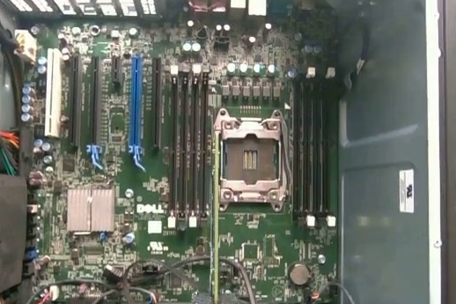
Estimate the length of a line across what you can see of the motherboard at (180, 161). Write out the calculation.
True size ~ 30.9 cm
Opposite edges: (33, 168), (336, 154)
Size in the image = sqrt((336 - 33)**2 + (168 - 154)**2) = 303 px
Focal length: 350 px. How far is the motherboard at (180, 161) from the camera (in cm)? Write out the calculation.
Depth = focal length * true size / size in the image = 350 * 30.9 / 303 = 35.7 cm
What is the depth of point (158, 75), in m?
0.349
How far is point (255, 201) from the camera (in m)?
0.348
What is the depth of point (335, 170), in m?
0.355
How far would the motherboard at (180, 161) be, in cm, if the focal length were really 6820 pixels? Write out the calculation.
Depth = focal length * true size / size in the image = 6820 * 30.9 / 303 = 695.5 cm
